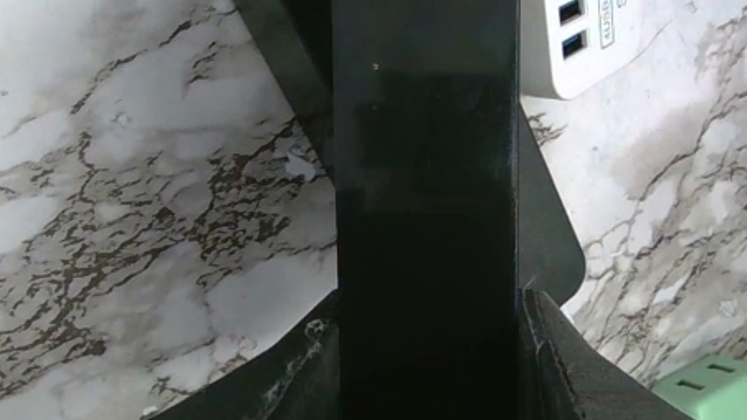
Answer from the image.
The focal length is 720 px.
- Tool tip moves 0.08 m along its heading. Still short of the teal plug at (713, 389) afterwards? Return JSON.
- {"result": false}
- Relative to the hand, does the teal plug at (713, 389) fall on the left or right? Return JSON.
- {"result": "right"}
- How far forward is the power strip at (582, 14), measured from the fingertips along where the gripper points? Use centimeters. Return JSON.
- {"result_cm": 9}
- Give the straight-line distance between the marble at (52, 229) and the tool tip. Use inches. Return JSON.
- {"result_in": 4}
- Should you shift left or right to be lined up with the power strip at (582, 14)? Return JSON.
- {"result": "right"}
